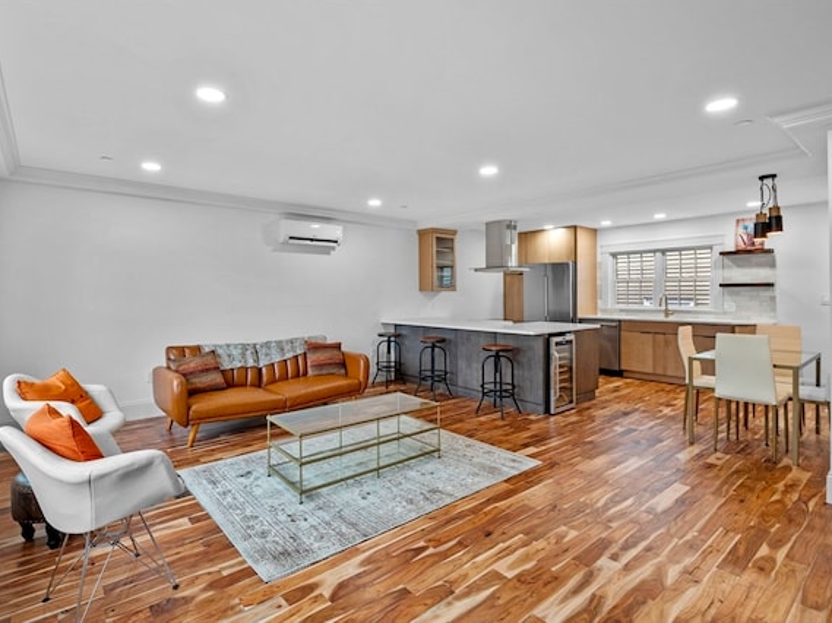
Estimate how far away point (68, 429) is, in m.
2.029
